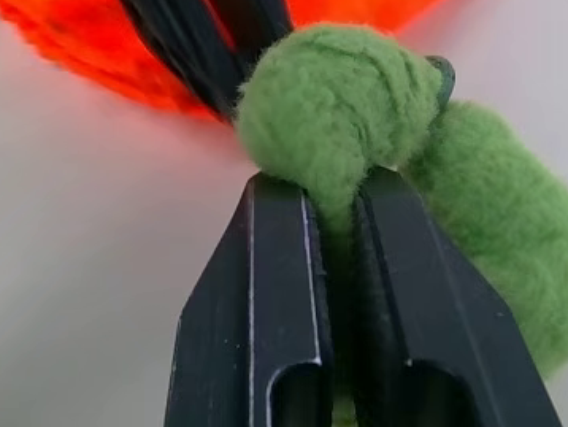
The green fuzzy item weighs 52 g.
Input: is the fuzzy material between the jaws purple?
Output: No, the fuzzy material between the jaws is green.
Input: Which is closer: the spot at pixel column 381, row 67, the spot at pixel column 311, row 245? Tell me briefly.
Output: The spot at pixel column 311, row 245, I think.
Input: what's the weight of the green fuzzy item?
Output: The green fuzzy item weighs 52 g.
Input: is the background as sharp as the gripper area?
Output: No, the background is noticeably blurrier, especially the bright orange area at the top.
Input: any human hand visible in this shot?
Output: No, there's no human hand in view.
